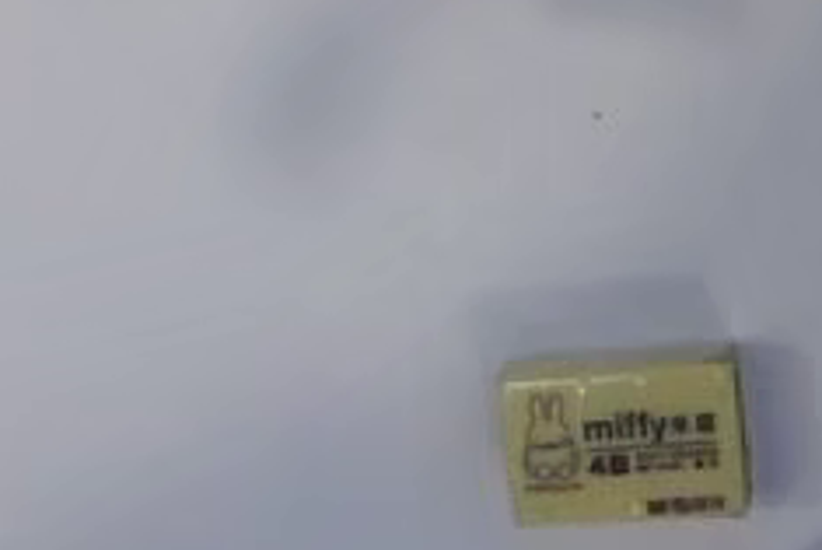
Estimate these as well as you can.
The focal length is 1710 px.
Q: Considering only horizontal position, should the yellow eraser be moved right or left to be centred in the frame?
[1] right [2] left
A: 2
Q: Would a 1 cm gap between the fingers be wide enough for the yellow eraser?
[1] Yes [2] No
A: 2
